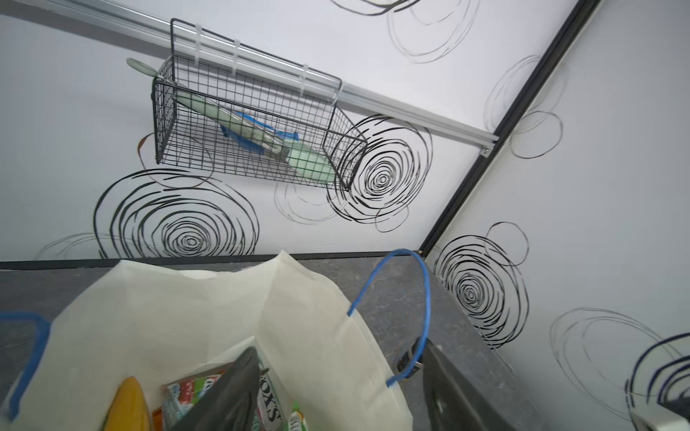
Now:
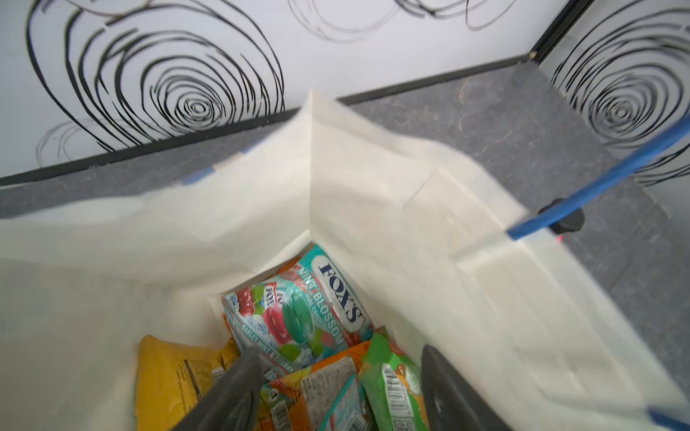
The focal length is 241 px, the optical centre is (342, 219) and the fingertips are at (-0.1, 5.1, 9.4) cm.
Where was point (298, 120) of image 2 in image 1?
[271, 262]
